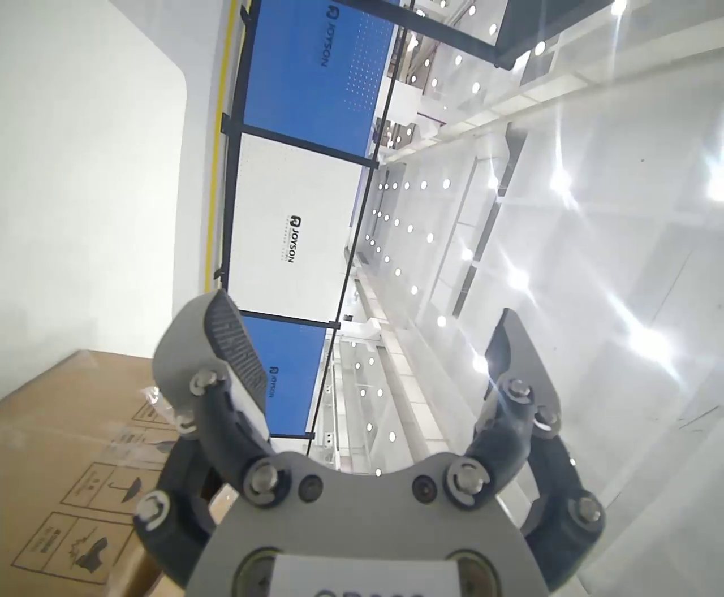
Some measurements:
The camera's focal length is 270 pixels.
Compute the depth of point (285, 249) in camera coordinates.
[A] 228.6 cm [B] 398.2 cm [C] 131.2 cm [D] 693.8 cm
A
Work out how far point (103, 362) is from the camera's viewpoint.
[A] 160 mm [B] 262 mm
B
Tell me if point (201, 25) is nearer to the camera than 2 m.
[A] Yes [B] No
A
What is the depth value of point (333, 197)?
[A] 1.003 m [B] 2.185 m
B
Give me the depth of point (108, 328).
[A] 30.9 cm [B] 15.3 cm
A
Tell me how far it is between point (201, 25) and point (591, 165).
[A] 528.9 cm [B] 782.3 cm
B
